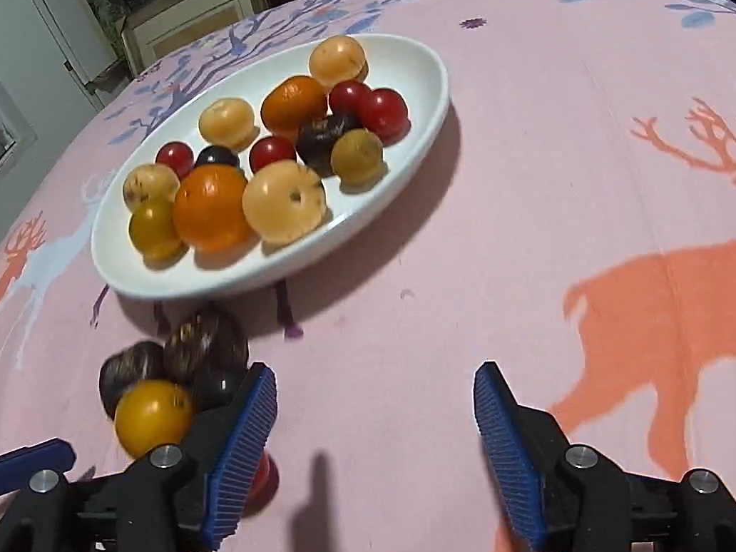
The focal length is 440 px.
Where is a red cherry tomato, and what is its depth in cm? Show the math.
Location: (383, 114)
Edges: (366, 95), (404, 133)
Size in pixels = sqrt((404 - 366)**2 + (133 - 95)**2) = 54 px
True size ~ 3.1 cm
Depth = focal length * true size / size in pixels = 440 * 3.1 / 54 = 25.3 cm
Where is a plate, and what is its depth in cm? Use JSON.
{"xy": [407, 65], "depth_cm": 27.9}
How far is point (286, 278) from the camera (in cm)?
21.9
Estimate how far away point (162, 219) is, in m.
0.23
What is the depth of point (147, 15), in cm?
129.3
